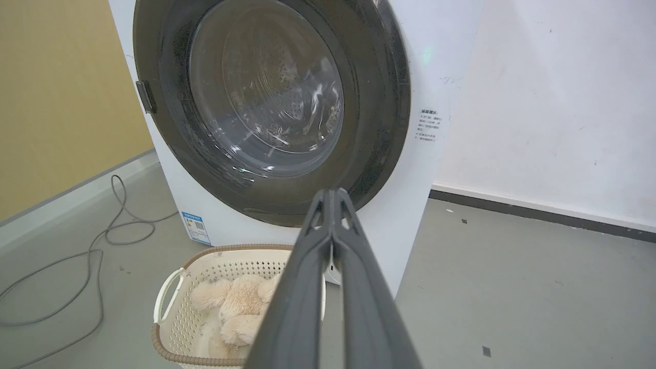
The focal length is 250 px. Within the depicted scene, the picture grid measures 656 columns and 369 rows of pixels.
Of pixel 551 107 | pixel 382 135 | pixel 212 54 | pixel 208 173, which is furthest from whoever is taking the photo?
pixel 551 107

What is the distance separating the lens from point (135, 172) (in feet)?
3.660

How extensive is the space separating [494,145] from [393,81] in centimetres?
72.0

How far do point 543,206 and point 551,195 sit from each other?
48 mm

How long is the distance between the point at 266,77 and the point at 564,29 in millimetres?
807

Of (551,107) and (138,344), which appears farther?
(551,107)

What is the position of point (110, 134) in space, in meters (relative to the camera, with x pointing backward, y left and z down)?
(-0.970, 0.867, -0.204)

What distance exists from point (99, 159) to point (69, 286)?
1.740ft

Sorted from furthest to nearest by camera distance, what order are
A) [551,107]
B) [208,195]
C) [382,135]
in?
[551,107] > [208,195] > [382,135]

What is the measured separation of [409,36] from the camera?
314mm

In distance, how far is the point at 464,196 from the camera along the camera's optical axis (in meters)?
0.972

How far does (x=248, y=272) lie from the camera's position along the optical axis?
0.591 meters

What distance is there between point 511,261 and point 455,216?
0.234 metres

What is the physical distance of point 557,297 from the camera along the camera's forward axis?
663 millimetres

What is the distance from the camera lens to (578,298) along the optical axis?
66.0 centimetres

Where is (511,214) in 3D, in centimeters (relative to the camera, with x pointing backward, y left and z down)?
(-95.6, -71.6, 11.5)

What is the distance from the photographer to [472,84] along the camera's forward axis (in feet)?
2.529

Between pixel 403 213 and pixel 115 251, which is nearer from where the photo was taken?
pixel 403 213

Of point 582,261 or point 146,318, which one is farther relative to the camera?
point 582,261

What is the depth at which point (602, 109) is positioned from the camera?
0.697 meters

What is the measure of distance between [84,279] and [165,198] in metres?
0.380

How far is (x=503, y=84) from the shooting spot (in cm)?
74.5

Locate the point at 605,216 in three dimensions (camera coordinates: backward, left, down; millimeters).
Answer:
(-848, -1007, 112)
